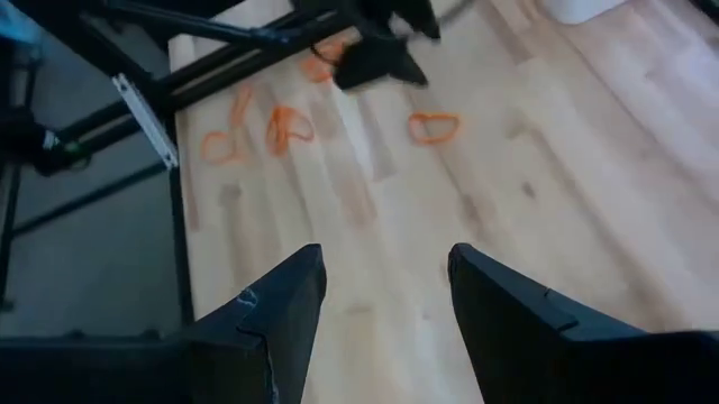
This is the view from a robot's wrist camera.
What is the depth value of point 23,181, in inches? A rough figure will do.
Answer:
approx. 81 in
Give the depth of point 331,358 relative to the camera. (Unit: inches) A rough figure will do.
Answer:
approx. 16 in
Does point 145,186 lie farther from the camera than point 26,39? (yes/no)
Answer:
no
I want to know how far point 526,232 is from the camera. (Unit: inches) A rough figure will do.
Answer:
approx. 16 in
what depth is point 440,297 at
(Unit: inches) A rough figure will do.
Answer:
approx. 16 in
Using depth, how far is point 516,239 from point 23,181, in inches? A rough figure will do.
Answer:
approx. 105 in
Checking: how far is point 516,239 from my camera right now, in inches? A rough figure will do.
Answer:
approx. 16 in
